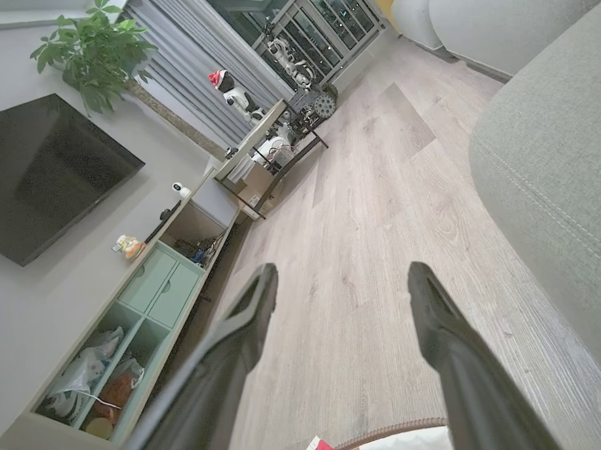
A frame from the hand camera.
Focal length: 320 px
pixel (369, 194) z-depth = 1364 millimetres
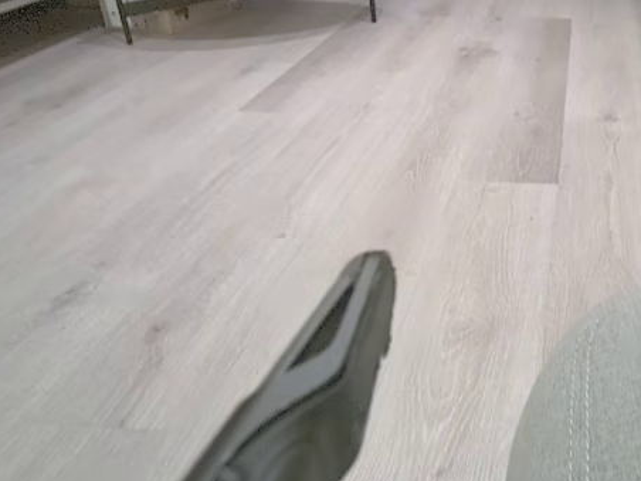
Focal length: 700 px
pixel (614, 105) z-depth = 1434 millimetres
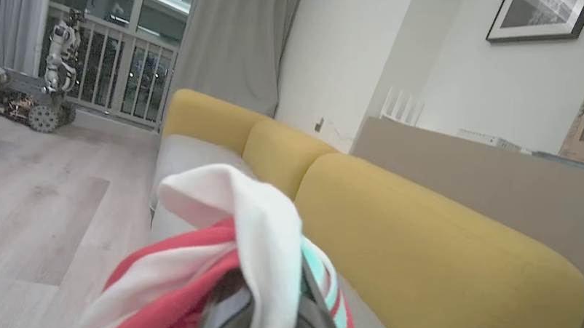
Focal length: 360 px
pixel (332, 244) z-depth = 1290 millimetres
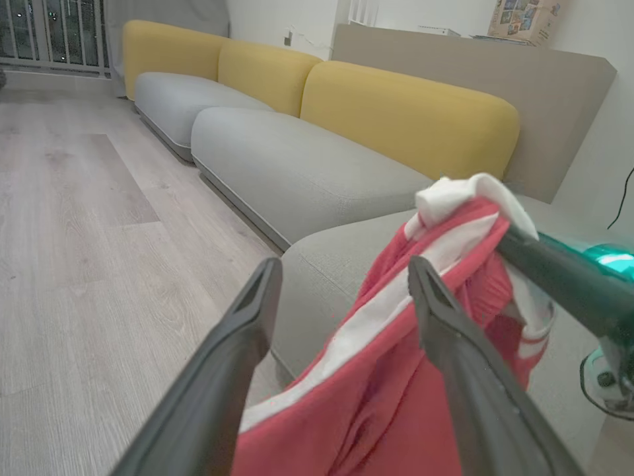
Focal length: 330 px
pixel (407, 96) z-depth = 1281 millimetres
